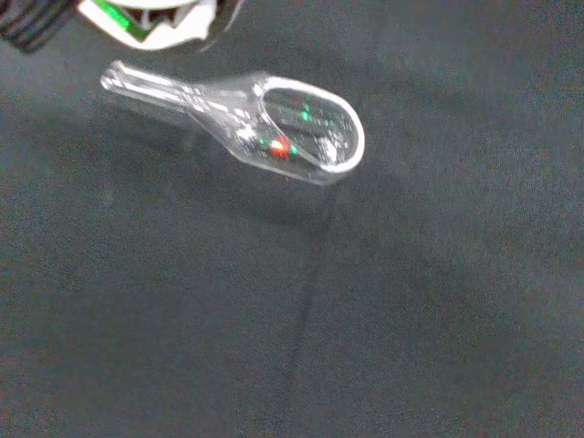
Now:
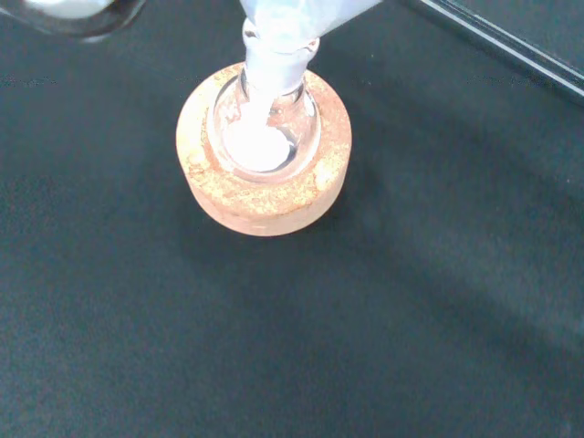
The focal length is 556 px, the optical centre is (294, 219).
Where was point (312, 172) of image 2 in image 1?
out of view
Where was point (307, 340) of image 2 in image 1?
out of view
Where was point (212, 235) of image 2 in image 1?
out of view
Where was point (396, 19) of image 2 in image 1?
out of view
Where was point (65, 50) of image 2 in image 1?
out of view
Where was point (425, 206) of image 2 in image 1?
out of view
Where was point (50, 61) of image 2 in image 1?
out of view
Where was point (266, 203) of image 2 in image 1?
out of view
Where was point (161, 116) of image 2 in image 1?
out of view
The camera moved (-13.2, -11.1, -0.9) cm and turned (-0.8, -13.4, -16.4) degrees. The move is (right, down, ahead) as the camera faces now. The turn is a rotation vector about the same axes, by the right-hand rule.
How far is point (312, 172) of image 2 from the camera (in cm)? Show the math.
In image 1: out of view, so can't triangulate
Depth by eye ≈ 24.2 cm
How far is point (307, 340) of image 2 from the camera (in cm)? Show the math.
In image 1: out of view, so can't triangulate
Depth by eye ≈ 24.6 cm
